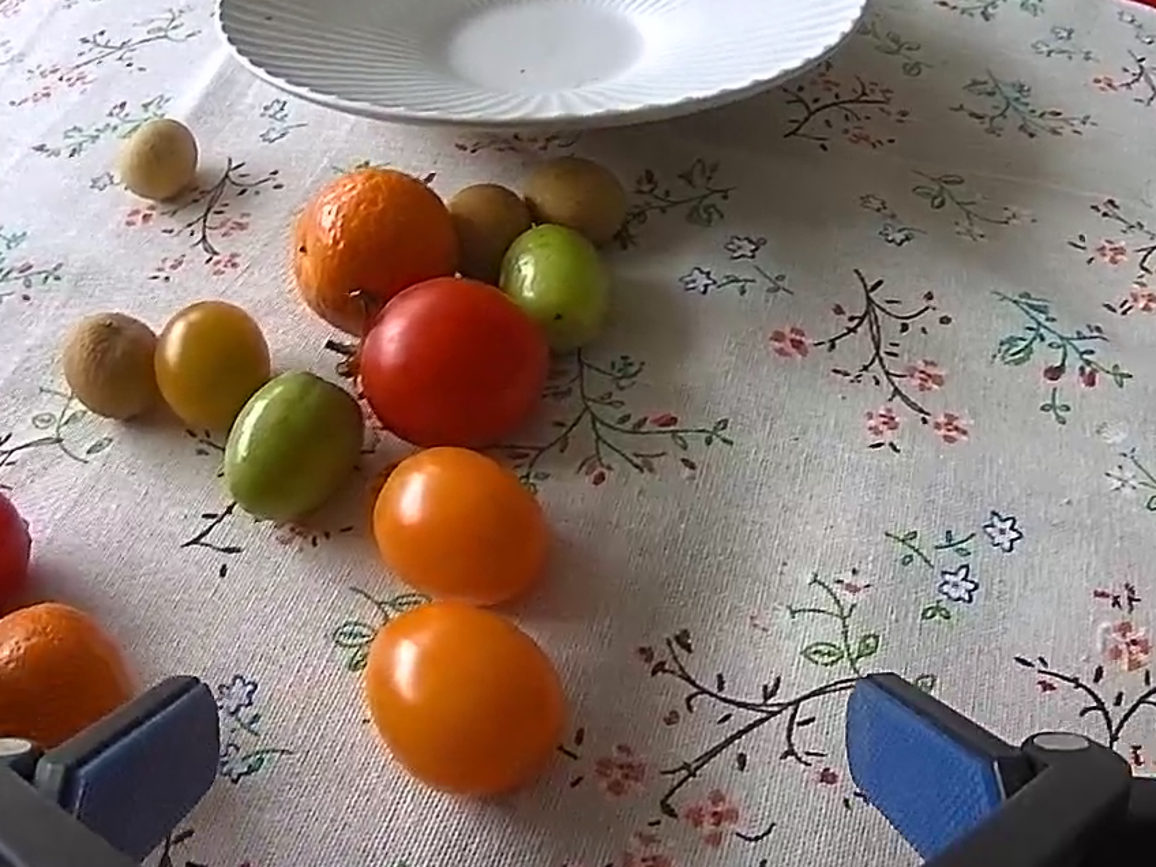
Input: Which image half, left or right, should the arm drop a lid in so it shares a side with the green fruit at 301,430?
Output: left
Input: To get the green fruit at 301,430 more centred, should the arm rotate the camera a bit left?
Output: yes
